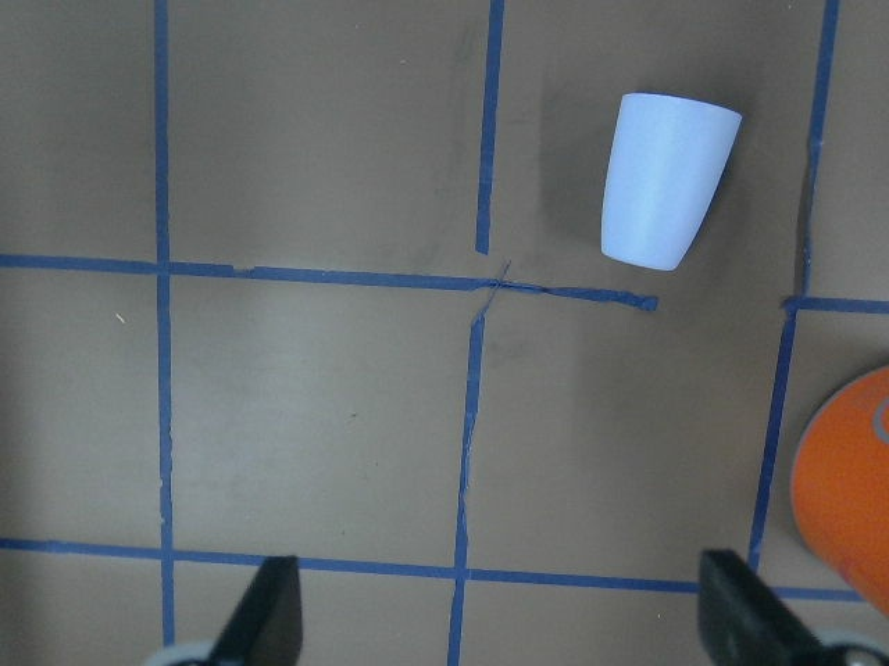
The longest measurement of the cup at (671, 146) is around 11 cm.
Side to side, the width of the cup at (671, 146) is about 7 cm.
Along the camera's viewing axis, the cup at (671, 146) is 41 cm out.
